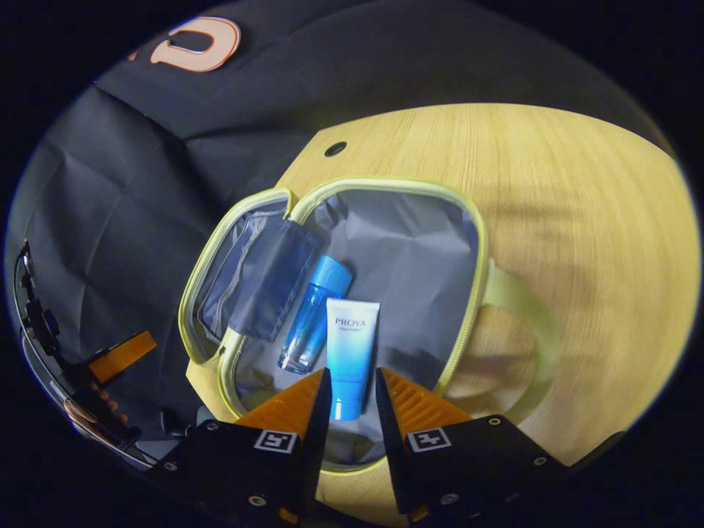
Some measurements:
<question>Between the spot at pixel (x=496, y=324) and the spot at pixel (x=414, y=421), which is at greater depth?</question>
<answer>the spot at pixel (x=496, y=324)</answer>
<question>Between the spot at pixel (x=545, y=217) and the spot at pixel (x=424, y=114), what's the distance?</question>
<answer>about 30.3 centimetres</answer>
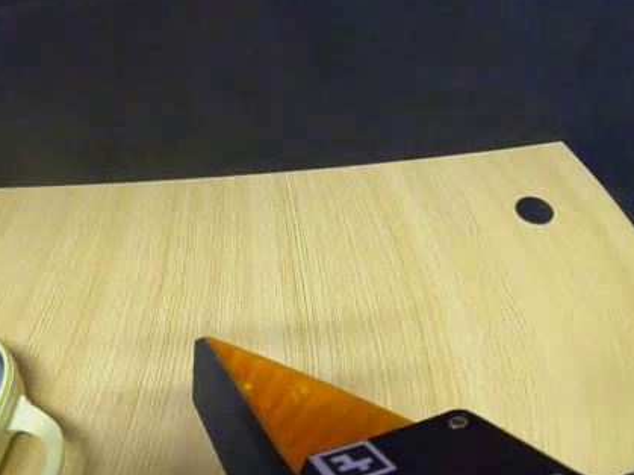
<question>Between the spot at pixel (x=121, y=394) and the spot at pixel (x=324, y=150), which is at greater depth?</question>
<answer>the spot at pixel (x=324, y=150)</answer>
<question>Between the spot at pixel (x=253, y=388) and the spot at pixel (x=366, y=59), what's the distance?</question>
<answer>about 46.6 centimetres</answer>
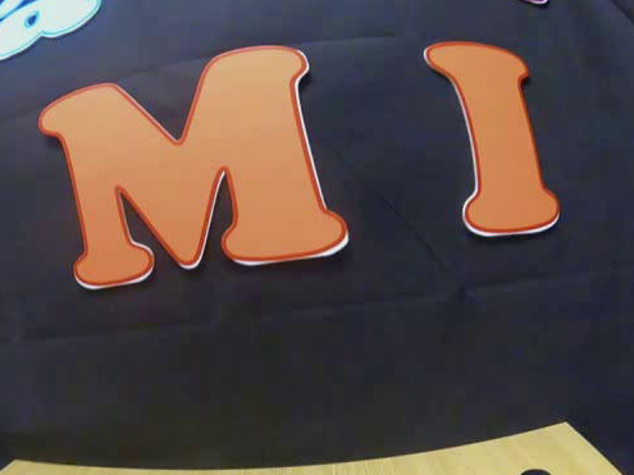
<question>Between the spot at pixel (x=328, y=461) and the spot at pixel (x=288, y=200), what's the distance?</question>
<answer>about 42.2 centimetres</answer>
